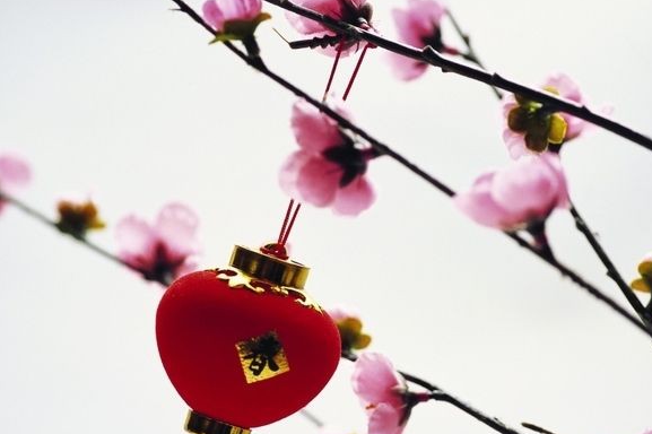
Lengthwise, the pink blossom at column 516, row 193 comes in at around 2.6 centimeters.
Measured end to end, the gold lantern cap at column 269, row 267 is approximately 2.4 centimeters.
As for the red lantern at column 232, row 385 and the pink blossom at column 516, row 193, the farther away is the red lantern.
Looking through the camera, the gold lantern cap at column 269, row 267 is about 37.5 centimeters away.
